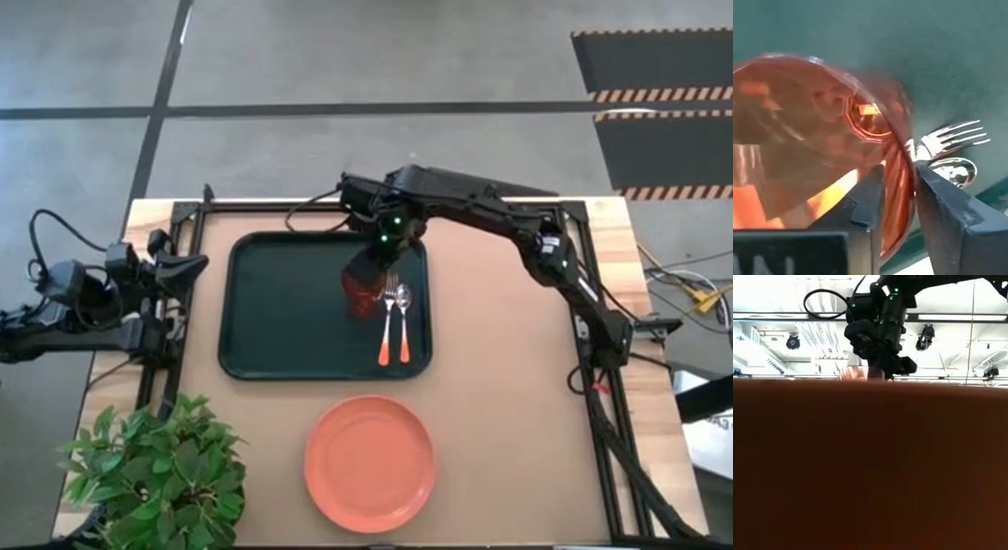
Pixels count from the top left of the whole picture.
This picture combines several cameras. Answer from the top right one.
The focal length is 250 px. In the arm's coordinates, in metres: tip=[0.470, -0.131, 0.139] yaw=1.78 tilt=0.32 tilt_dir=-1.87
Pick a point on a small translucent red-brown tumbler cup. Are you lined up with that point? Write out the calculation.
Small translucent red-brown tumbler cup: at (791, 145)
Going straight down, the gripper lands at: (931, 129)
Error right in the picture: about -0.073 m
Error up in the picture: about 0.005 m (measured parallel to the ground, though from here the point appears below the landing spot)
Picture right, in the arm's axes = (cos(yaw), sin(yaw)) = (cos(1.78), sin(1.78)) = (-0.208, 0.978)
Picture up, in the arm's axes = (-sin(yaw), cos(yaw)) = (-0.978, -0.208)
Move = error right * picture right + error up * picture up = -0.073 * (-0.208, 0.978) + 0.005 * (-0.978, -0.208) = (0.010, -0.072) m
New position = tip + move = (0.470, -0.131) + (0.010, -0.072) = (0.480, -0.203) m
Distance to move = sqrt(0.010^2 + (-0.072)^2) = 0.073 m
Lined up (within 0.02 m)? 0.073 >= 0.02, so no
